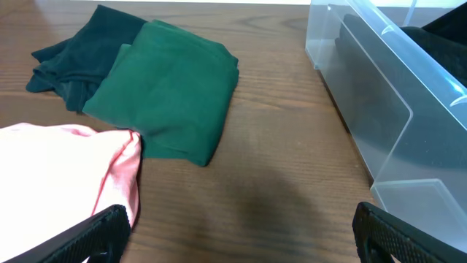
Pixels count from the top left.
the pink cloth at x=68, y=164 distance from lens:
20.1 cm
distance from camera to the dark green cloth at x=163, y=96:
23.8 cm
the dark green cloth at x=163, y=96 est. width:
12.6 cm
